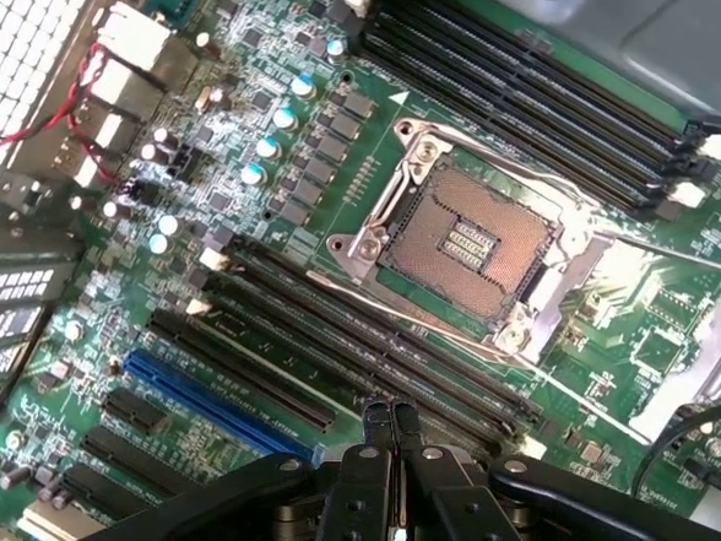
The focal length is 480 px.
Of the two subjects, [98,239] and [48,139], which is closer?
[48,139]

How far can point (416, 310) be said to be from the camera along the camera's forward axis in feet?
0.670

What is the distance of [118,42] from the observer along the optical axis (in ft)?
0.575

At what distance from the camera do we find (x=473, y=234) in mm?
202

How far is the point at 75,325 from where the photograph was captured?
0.687 feet

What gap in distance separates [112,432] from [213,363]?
62mm

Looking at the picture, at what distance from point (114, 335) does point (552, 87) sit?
8.41 inches

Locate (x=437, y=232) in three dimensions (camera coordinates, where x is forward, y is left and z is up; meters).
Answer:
(0.201, -0.032, 0.016)

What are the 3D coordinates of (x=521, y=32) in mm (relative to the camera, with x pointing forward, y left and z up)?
(197, -66, 97)

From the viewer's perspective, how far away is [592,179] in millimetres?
196

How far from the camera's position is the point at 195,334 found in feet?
0.672

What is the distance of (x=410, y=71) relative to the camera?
0.645 ft

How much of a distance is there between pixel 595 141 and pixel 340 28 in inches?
4.51

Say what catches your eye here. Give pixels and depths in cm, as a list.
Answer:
- open processor socket [470, 237]: 20.3 cm

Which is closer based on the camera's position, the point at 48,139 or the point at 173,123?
the point at 48,139

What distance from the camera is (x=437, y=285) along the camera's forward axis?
0.202 metres

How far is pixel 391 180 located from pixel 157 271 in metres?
0.109
